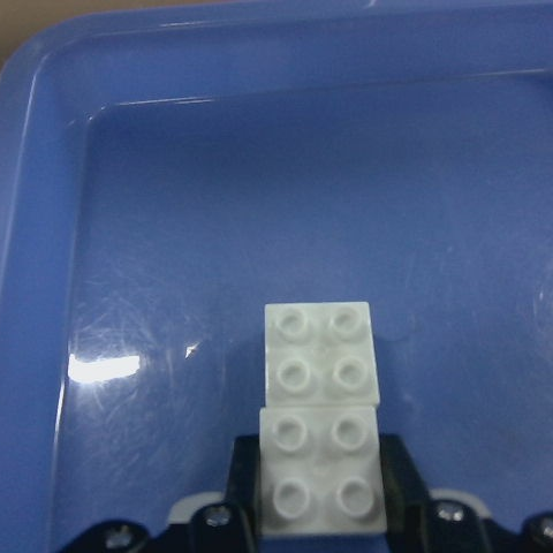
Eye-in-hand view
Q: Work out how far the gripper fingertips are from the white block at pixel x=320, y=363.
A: 33 mm
